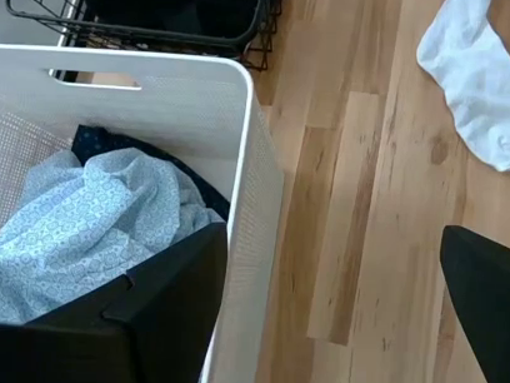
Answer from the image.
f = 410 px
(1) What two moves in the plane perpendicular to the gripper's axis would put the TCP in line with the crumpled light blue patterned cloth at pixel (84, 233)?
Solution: The gripper should go 0.16 meters to the left and 0.08 meters down.
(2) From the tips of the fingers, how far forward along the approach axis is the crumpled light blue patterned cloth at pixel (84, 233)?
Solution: Approx. 0.15 meters.
